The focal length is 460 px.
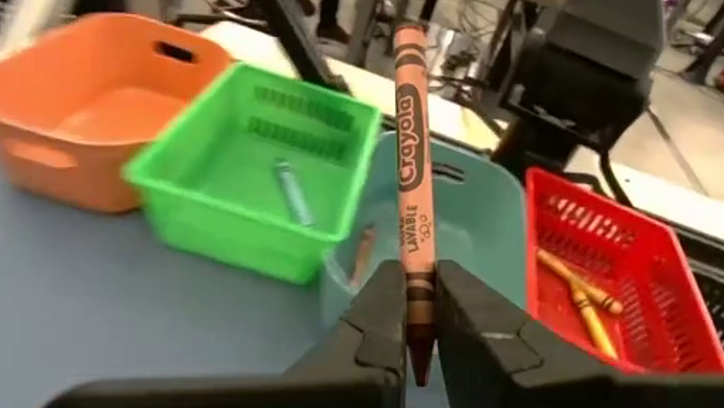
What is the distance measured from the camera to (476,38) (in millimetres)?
2575

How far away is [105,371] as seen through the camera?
207mm

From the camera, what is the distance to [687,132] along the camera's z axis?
3161mm

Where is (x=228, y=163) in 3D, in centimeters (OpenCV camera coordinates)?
(-9.5, -2.9, 33.1)

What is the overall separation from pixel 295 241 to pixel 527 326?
0.172 meters

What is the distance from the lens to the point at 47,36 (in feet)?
0.940

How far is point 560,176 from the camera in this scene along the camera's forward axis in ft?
1.148

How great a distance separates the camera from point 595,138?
32.7cm

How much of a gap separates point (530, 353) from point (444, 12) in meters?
3.186

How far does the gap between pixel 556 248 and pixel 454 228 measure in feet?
0.270

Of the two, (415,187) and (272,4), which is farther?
(272,4)

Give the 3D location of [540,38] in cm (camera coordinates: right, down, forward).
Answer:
(11.7, -10.8, 29.8)

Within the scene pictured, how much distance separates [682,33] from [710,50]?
582 millimetres

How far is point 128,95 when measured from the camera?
355 mm

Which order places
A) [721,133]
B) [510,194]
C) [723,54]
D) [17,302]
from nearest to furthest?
[17,302] < [510,194] < [721,133] < [723,54]

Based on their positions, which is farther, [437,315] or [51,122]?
[51,122]

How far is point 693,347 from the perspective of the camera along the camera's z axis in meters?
0.248

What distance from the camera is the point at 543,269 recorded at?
33.2 centimetres

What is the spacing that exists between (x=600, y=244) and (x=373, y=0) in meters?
1.387

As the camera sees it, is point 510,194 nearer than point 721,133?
Yes

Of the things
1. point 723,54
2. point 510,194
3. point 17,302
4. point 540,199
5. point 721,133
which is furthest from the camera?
point 723,54

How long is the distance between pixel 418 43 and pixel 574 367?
85 mm

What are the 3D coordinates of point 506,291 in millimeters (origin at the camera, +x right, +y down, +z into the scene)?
(80, 48, 252)
